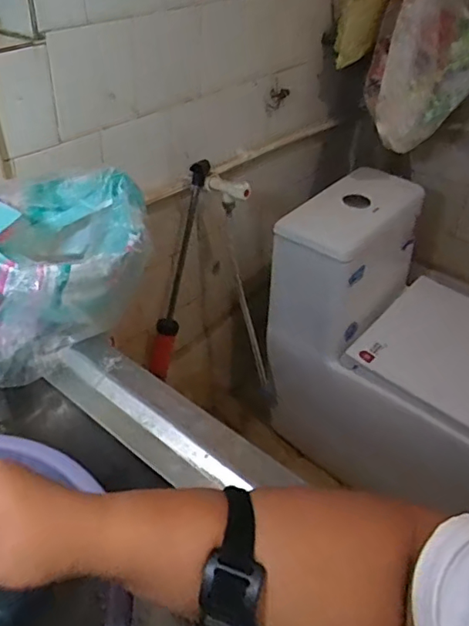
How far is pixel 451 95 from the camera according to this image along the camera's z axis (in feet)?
3.554

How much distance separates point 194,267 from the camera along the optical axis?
118.9cm

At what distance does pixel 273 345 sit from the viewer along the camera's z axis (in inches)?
47.88

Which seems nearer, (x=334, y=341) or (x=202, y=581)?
(x=202, y=581)

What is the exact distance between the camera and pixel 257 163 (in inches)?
54.52

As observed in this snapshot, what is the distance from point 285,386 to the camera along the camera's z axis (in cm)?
127.7

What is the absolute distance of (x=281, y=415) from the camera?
54.23 inches

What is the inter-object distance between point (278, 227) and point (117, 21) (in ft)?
1.524

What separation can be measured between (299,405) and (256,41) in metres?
0.810

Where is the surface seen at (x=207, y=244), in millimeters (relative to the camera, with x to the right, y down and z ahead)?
(-59, -152, 1173)

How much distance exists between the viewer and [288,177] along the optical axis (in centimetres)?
141.2

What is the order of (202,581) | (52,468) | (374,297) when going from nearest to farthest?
(202,581)
(52,468)
(374,297)

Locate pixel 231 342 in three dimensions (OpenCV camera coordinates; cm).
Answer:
(-1.0, 7.5, 139.3)

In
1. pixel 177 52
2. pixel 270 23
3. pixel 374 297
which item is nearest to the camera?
pixel 177 52

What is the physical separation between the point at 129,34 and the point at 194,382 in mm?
798

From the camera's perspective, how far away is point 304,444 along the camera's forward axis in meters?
1.381

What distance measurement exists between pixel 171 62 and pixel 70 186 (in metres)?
0.388

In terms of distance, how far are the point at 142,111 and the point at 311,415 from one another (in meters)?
0.793

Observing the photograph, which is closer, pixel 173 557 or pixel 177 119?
pixel 173 557

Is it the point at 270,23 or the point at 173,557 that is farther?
the point at 270,23

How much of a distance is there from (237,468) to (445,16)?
97.4 centimetres

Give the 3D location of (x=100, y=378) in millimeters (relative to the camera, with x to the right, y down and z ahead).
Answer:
(-138, 67, 553)

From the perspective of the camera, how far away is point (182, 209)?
103.4cm
